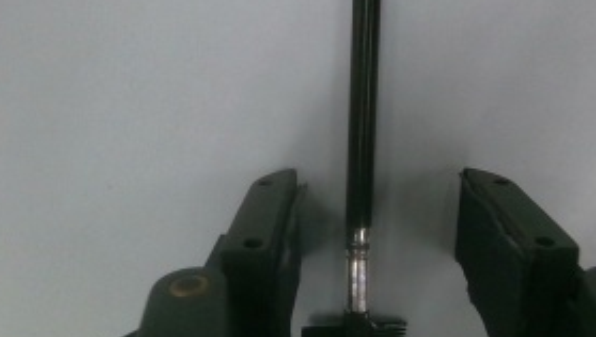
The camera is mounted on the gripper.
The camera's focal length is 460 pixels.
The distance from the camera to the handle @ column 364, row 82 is 100 millimeters.
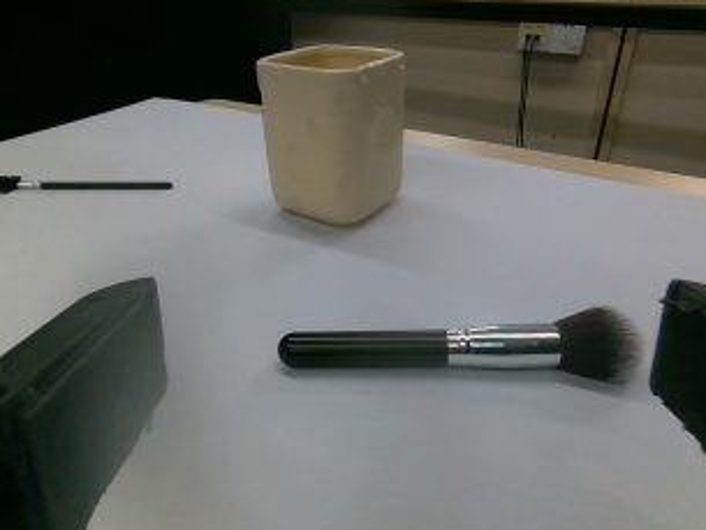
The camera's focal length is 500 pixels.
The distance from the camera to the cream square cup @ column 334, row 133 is 316 millimeters.
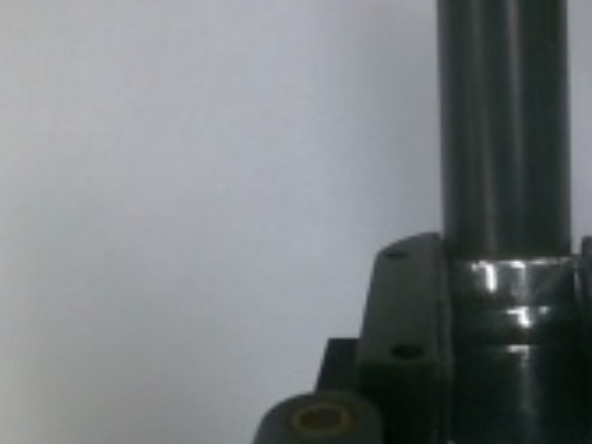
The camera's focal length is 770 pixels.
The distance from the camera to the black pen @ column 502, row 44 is 81 millimeters.
